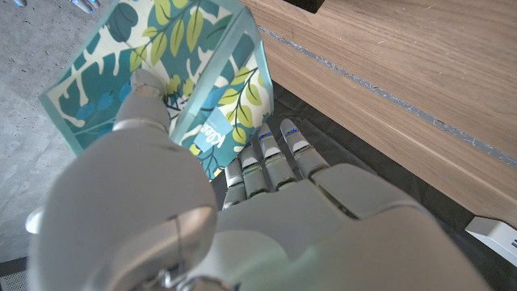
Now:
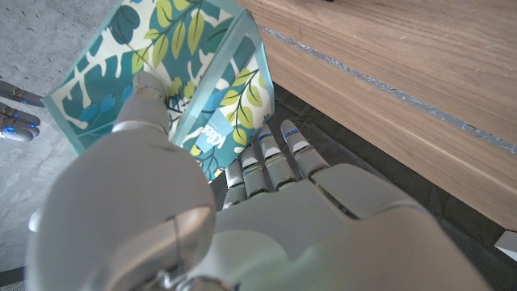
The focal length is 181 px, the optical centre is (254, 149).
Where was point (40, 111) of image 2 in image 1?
[38, 103]
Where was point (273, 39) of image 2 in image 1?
[268, 37]
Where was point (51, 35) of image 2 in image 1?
[47, 29]
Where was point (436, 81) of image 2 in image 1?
[410, 81]
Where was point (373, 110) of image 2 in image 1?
[359, 106]
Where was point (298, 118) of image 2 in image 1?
[291, 113]
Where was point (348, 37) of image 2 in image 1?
[335, 39]
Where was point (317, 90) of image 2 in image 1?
[309, 86]
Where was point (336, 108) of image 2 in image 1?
[327, 104]
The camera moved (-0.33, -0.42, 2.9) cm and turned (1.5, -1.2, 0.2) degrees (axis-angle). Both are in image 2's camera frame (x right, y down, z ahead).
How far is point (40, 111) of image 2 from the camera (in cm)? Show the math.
In image 1: (38, 103)
Lens distortion: small
With the camera's turn undone = (38, 103) rotated by (-1.5, 1.2, -0.2) degrees = (48, 110)
Shift in x = 48 − 40 = 8 px, too small to triangulate
Estimated depth ≈ 75.1 cm
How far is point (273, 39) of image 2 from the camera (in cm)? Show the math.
In image 1: (268, 37)
Lens distortion: small, but non-square pixels can throw off triangulation
Estimated depth ≈ 45.9 cm
